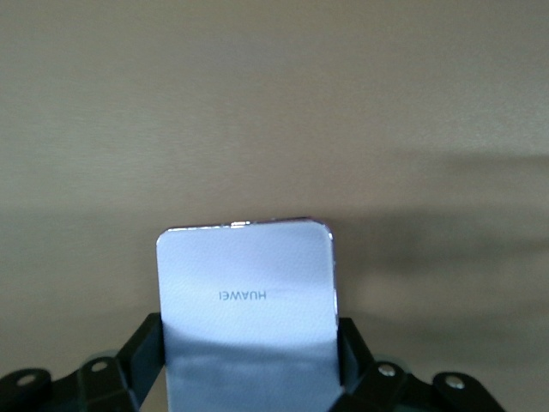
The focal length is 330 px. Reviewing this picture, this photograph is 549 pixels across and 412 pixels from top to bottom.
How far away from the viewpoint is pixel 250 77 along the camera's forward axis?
0.507 feet

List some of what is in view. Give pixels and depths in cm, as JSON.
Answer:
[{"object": "phone", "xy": [247, 318], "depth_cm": 13.4}]

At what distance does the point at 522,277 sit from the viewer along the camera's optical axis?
0.156 metres

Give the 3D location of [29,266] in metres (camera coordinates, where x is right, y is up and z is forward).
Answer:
(-0.122, -0.029, 0.163)

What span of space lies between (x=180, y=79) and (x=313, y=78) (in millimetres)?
62

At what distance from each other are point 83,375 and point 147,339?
28 mm

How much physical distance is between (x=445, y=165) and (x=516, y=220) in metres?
0.043

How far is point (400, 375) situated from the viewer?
10.4 centimetres

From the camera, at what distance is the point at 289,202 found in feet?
0.516

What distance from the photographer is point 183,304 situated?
0.446 ft

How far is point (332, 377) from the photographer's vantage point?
0.131 meters

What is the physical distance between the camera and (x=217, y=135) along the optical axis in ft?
0.513

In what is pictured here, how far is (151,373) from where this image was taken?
0.134 meters

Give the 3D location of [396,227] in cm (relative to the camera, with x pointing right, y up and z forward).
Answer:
(5.7, -1.0, 15.7)

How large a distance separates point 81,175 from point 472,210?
187 millimetres
